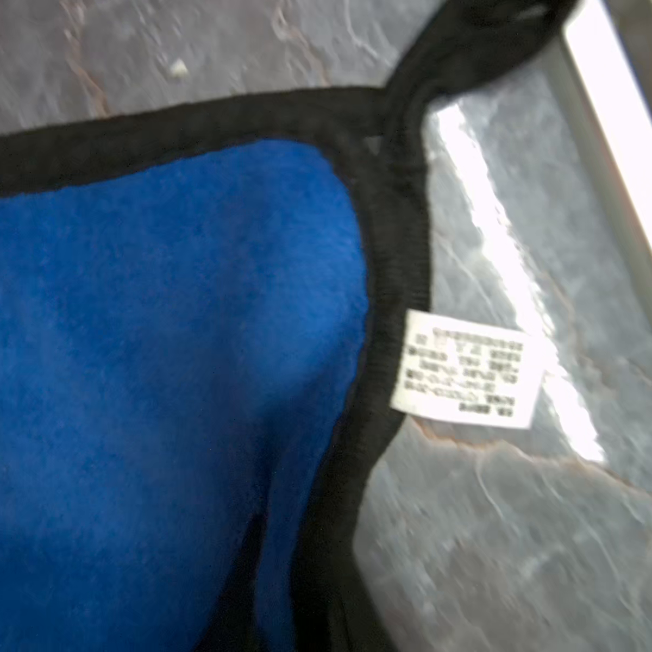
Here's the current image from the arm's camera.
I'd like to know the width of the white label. 3.2 cm
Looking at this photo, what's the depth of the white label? 8.7 cm
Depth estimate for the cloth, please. 10.2 cm
